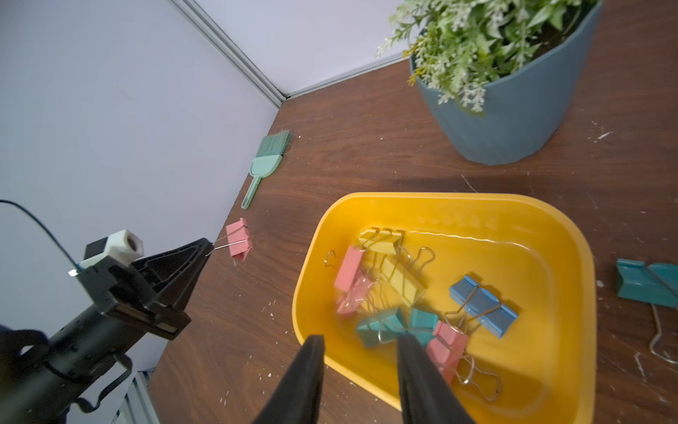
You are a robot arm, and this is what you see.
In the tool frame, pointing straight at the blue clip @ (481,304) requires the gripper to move down.
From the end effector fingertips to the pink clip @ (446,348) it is 15.4 cm.
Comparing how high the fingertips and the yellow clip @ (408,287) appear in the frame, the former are lower.
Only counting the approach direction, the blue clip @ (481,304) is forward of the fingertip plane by 9.9 cm.
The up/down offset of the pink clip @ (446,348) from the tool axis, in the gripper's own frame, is 10.4 cm down.
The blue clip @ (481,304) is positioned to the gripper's right.
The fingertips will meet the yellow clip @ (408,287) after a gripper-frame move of 6.0 cm right, 9.1 cm down and 13.2 cm forward.
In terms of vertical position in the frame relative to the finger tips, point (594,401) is further down.
